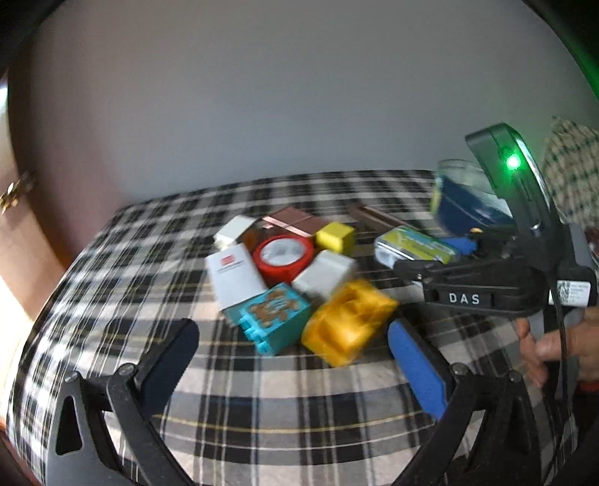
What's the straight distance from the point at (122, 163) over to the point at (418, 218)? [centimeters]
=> 59.8 cm
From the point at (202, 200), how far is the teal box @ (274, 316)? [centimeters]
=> 32.1 cm
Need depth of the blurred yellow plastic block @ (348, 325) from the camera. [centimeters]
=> 12.9 cm
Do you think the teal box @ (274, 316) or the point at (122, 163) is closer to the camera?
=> the teal box @ (274, 316)
